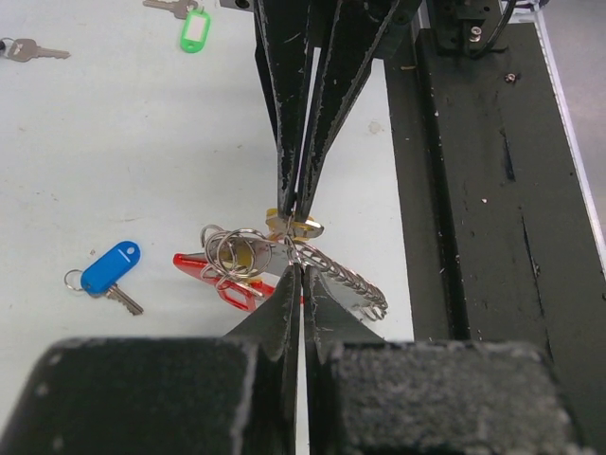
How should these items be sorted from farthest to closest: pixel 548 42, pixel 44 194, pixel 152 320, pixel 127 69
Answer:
pixel 548 42
pixel 127 69
pixel 44 194
pixel 152 320

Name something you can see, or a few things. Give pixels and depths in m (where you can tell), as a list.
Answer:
- blue-headed key (110, 268): 0.279 m
- green-headed key (194, 28): 0.352 m
- red band (200, 266)

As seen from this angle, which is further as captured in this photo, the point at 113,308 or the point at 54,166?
the point at 54,166

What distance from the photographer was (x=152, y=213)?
0.981 feet

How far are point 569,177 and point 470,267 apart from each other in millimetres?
128

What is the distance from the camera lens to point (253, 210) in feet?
0.997

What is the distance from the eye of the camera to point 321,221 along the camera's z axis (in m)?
0.304

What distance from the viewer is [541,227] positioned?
0.306 m

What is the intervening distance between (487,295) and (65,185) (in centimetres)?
35.2

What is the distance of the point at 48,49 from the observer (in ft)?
1.120

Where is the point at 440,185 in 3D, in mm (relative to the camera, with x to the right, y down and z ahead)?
(118, -39, 324)

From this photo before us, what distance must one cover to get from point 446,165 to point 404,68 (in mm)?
116

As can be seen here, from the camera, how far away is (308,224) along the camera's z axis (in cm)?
15.4

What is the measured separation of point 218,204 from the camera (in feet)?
0.998

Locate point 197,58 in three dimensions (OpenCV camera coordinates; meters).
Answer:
(-0.103, -0.162, 0.346)

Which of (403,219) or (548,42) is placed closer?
(403,219)

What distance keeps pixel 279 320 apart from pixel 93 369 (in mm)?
60

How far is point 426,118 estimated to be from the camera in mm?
348
